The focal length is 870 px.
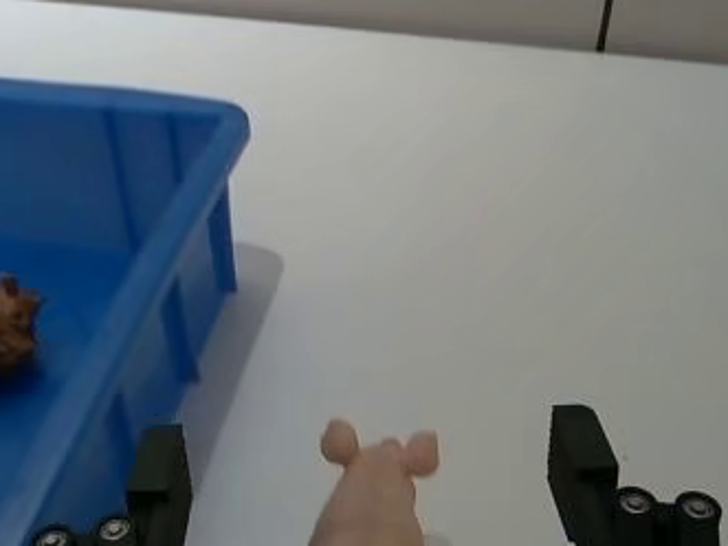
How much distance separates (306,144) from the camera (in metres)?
0.420

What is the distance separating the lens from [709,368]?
0.316 meters

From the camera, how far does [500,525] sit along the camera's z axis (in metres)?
0.268

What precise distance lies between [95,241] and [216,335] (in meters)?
0.070

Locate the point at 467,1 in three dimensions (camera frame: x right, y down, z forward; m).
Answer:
(0.060, -0.159, 0.498)

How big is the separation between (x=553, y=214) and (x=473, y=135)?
68 mm

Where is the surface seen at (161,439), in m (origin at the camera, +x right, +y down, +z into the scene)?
(-0.040, 0.032, 0.170)

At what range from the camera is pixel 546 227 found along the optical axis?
0.375m

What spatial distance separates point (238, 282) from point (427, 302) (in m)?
0.075

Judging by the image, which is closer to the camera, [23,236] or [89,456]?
[89,456]

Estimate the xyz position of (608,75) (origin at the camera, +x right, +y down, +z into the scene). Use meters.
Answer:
(0.133, -0.108, 0.470)

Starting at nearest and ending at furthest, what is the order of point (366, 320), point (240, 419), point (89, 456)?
1. point (89, 456)
2. point (240, 419)
3. point (366, 320)

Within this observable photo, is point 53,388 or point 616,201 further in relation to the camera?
point 616,201

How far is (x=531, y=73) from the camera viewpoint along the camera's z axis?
0.470 metres

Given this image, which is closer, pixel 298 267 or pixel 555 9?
pixel 298 267

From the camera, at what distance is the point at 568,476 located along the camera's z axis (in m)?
0.169

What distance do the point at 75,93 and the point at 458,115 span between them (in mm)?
202

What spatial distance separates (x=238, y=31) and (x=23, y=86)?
217 mm

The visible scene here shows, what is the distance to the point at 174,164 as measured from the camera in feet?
1.042

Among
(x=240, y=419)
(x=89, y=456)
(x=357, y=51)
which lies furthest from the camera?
(x=357, y=51)

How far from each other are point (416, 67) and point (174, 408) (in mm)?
261

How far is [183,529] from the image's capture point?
0.550 feet

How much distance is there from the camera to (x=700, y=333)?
0.329m
